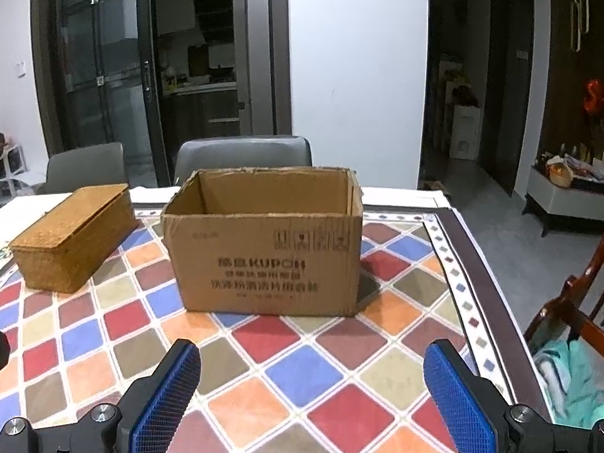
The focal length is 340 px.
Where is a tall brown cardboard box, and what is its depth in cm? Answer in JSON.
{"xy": [252, 239], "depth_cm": 37.5}
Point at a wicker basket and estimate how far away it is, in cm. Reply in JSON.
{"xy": [61, 249], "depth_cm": 44.2}
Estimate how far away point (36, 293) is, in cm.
46.9
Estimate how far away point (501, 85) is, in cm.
272.2
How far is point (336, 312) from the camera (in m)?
0.434
